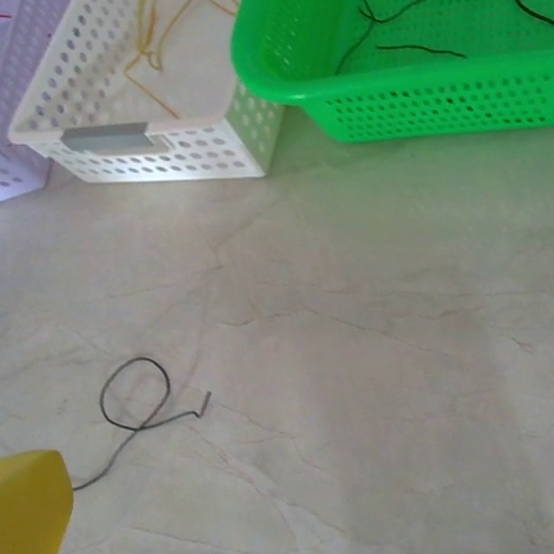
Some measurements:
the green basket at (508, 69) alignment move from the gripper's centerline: 9.6 cm right, then 5.0 cm up
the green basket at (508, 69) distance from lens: 27.1 cm
